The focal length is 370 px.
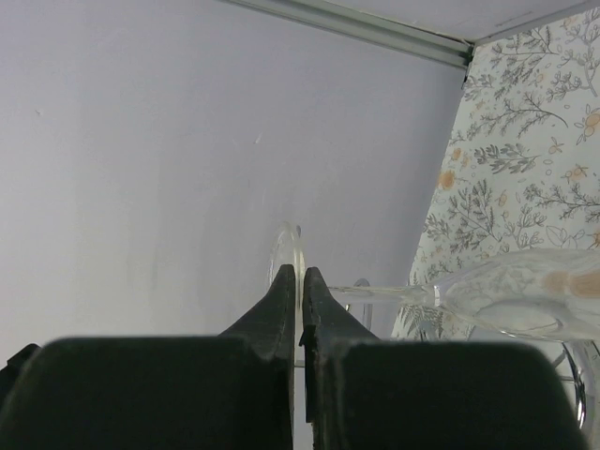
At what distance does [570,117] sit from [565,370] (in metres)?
0.233

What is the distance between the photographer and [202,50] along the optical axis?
52.4 centimetres

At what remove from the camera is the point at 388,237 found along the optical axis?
0.642m

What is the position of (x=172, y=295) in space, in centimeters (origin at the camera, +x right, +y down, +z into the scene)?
(-22.0, 11.2, 61.7)

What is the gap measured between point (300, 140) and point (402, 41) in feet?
0.698

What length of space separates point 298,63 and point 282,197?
0.673ft

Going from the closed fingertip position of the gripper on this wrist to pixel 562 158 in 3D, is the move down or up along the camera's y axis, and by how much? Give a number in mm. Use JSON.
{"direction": "up", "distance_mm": 86}

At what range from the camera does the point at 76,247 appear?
0.572m

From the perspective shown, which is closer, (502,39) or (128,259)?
(502,39)

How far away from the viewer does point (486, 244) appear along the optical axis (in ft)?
1.424

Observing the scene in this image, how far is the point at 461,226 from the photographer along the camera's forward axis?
483 mm

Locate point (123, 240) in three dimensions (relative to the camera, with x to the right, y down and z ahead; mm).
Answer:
(-286, 18, 580)

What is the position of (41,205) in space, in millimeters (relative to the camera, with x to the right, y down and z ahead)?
(-395, -35, 548)

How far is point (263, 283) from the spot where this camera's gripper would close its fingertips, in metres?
0.496

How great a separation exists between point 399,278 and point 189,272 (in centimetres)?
35.7

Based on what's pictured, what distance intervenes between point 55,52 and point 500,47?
59.2cm

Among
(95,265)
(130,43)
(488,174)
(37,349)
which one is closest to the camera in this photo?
(37,349)

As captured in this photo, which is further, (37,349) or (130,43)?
(130,43)

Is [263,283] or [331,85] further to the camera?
[263,283]

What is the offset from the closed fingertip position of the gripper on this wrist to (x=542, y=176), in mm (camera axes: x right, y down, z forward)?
(243, -72, 220)

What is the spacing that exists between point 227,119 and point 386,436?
0.570 m

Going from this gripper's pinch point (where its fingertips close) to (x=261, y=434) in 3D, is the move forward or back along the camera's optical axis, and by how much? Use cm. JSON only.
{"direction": "back", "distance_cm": 10.1}

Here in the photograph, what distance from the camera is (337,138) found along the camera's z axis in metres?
0.587

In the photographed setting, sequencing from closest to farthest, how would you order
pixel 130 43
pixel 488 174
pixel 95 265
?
pixel 488 174
pixel 130 43
pixel 95 265

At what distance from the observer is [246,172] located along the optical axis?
0.580m

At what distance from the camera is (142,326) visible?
624mm

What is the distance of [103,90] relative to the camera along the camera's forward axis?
0.519 m
